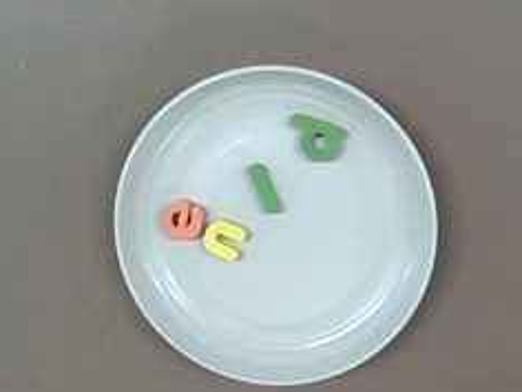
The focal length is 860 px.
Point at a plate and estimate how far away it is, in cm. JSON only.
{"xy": [290, 304], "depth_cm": 55.8}
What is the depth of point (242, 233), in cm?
54.1
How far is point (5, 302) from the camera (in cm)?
56.6
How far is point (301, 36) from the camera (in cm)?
51.9
